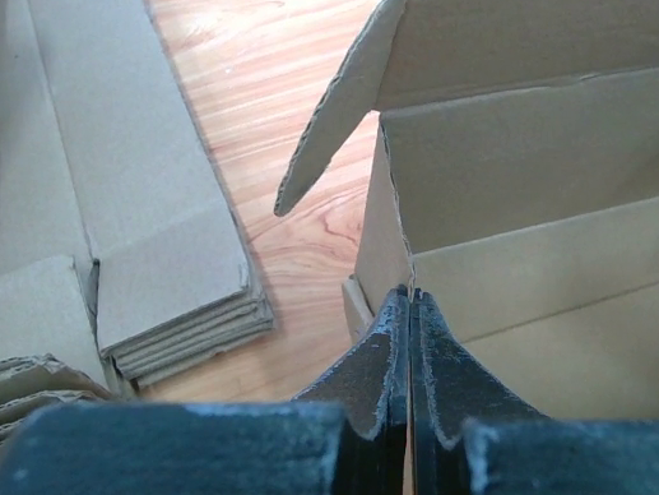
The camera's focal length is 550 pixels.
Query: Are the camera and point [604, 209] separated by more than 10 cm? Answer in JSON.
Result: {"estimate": true}
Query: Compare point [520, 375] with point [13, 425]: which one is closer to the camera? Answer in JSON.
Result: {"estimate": "point [13, 425]"}
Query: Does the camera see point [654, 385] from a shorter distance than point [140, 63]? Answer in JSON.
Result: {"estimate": true}
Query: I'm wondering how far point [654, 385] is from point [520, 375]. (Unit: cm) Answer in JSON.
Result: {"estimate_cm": 5.8}
